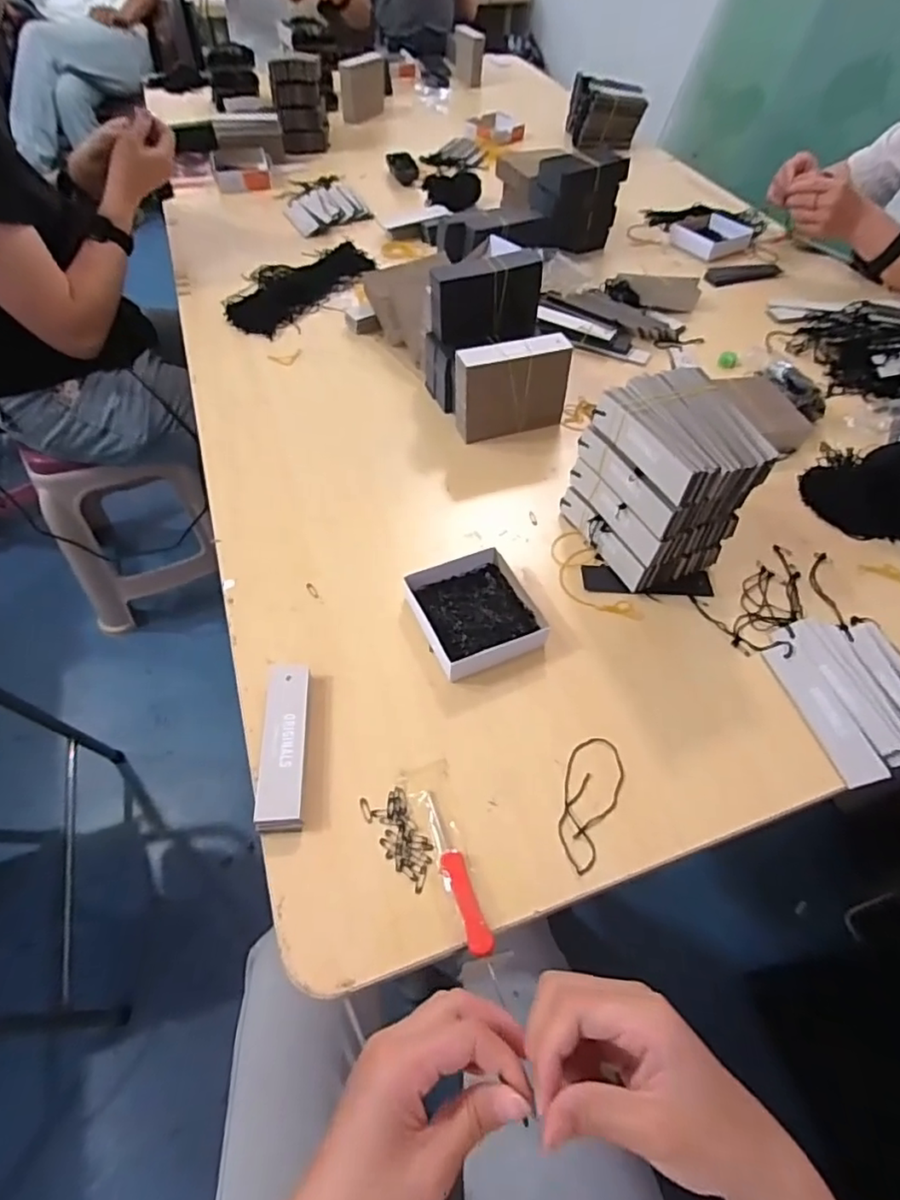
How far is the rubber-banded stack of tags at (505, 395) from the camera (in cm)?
66.9
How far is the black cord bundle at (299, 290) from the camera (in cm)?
90.4
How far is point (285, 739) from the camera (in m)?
0.44
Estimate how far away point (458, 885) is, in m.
0.40
